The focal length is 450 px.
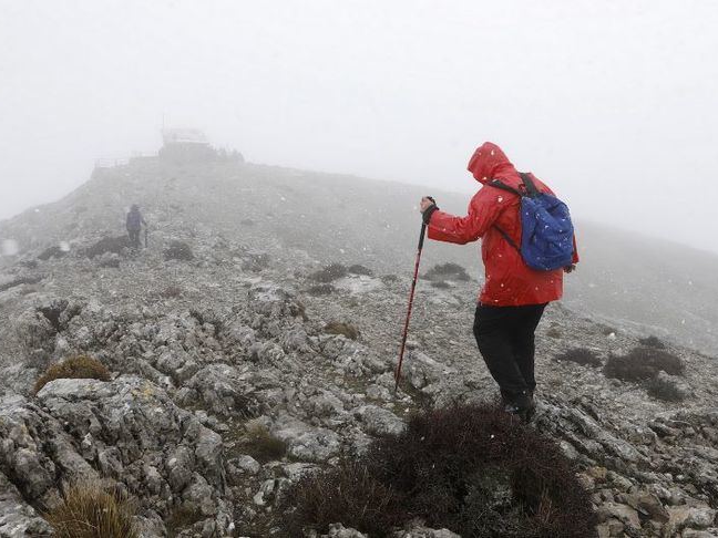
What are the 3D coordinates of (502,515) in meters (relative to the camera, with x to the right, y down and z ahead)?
(1.42, 2.44, 4.46)

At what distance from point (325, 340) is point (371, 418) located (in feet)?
13.4

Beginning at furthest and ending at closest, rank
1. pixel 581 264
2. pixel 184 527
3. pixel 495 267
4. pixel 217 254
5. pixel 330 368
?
pixel 581 264
pixel 217 254
pixel 330 368
pixel 495 267
pixel 184 527

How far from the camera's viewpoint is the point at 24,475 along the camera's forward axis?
452 centimetres

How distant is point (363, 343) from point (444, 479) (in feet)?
21.4

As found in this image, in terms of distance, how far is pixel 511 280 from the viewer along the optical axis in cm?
546

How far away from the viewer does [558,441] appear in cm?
614

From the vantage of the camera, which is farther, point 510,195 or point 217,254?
point 217,254

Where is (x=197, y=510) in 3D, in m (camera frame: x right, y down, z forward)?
(-1.79, 2.68, 4.95)

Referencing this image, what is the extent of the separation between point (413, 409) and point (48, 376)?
6050 millimetres

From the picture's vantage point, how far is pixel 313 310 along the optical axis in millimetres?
15153

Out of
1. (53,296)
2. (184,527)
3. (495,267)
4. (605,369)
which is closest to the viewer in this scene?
(184,527)

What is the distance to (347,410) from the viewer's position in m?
7.86

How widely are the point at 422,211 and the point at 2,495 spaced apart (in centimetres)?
547

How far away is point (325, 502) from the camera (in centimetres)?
450

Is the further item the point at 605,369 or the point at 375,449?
the point at 605,369

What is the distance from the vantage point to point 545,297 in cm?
557

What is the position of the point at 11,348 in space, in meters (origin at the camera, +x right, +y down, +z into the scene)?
(-9.74, 2.23, 12.46)

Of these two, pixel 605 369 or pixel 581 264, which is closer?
pixel 605 369

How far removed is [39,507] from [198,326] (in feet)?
23.0

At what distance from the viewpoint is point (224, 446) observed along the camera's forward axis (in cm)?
646

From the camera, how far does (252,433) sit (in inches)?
266

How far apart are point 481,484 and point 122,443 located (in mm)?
4282
